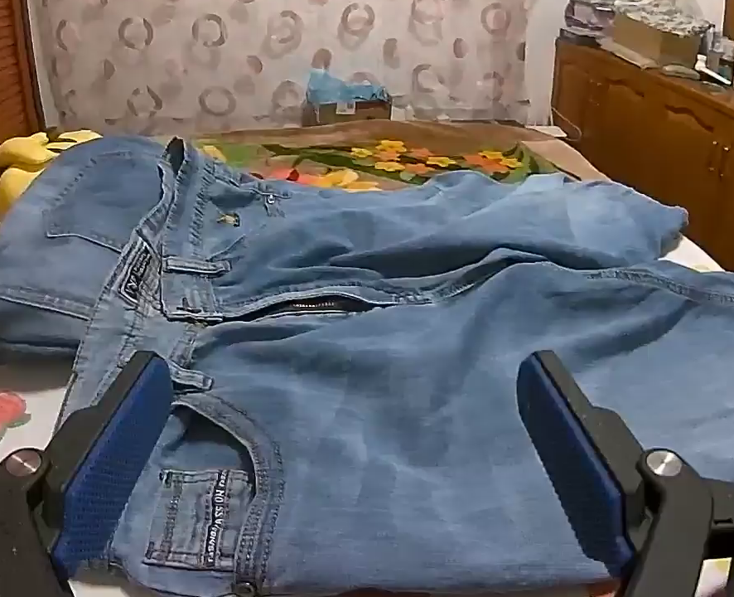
deeper of the point at (x=29, y=272) and the point at (x=125, y=32)	point at (x=125, y=32)
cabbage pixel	cabbage not found
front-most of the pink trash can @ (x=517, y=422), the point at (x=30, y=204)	pink trash can not found
pixel of the jeans	(x=398, y=351)
camera-to-point at (x=113, y=9) distance (centimeters)	161.3
